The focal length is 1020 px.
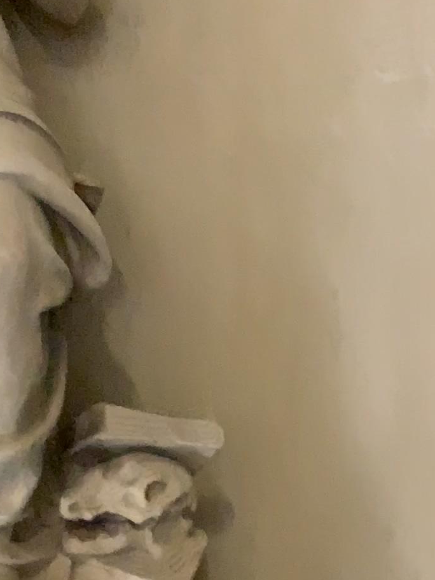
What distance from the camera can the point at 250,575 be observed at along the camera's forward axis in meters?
3.36

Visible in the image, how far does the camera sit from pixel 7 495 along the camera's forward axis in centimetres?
255

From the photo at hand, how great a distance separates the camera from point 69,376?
307 centimetres

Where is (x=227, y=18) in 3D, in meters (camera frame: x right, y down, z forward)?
(0.03, -0.87, 3.39)

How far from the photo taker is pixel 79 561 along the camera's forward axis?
8.93 feet

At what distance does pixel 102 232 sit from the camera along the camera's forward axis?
11.4 feet

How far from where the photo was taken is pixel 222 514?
3152 mm

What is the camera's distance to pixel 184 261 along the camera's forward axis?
3442 mm

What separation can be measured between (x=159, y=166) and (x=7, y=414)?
1289 millimetres

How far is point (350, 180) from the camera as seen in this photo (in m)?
3.15

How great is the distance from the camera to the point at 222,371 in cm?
339

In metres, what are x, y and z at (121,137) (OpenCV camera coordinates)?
(-0.32, -0.51, 3.50)

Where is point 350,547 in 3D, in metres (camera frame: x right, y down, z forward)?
(0.42, 0.81, 3.14)
